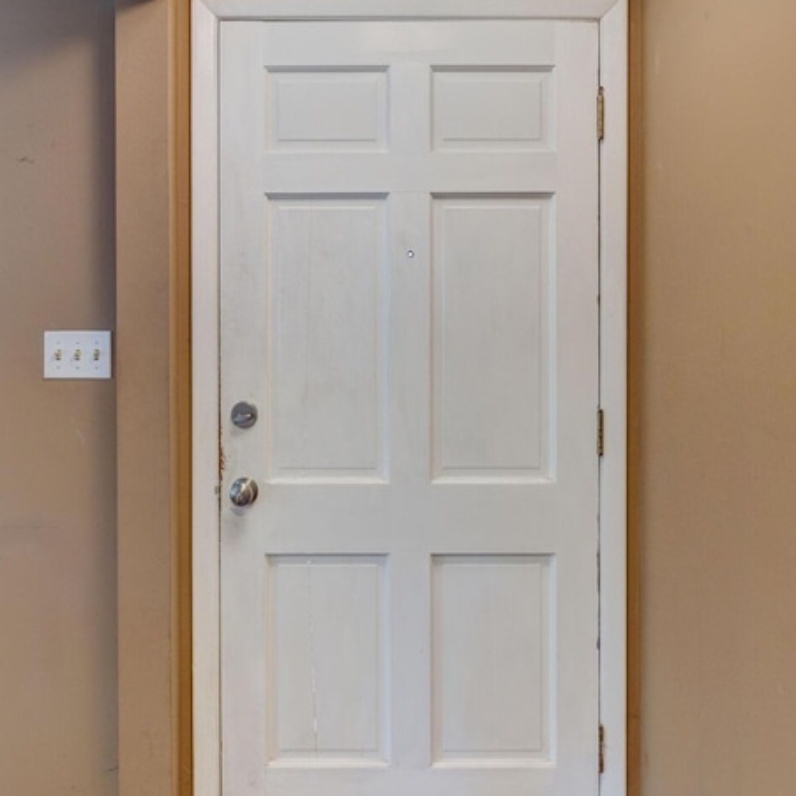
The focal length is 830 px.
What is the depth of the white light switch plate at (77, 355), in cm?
187.4
